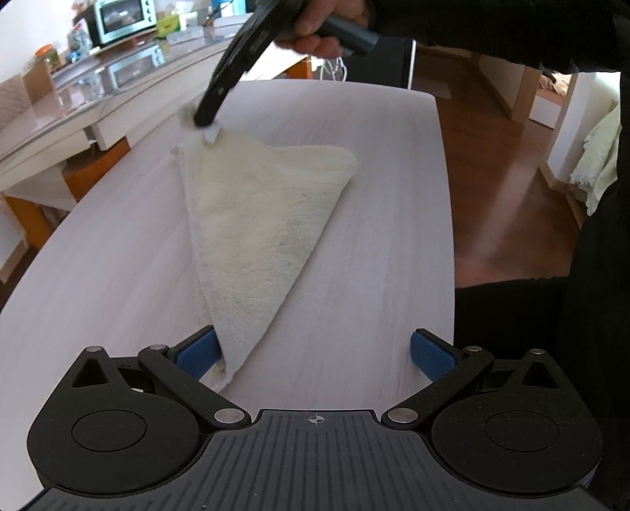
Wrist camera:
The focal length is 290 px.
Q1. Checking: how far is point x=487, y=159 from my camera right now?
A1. It's 154 cm away.

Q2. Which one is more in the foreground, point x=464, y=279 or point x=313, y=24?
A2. Point x=313, y=24 is nearer.

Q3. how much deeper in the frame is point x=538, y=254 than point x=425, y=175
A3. About 82 cm further away.

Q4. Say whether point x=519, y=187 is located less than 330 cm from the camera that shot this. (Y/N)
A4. Y.

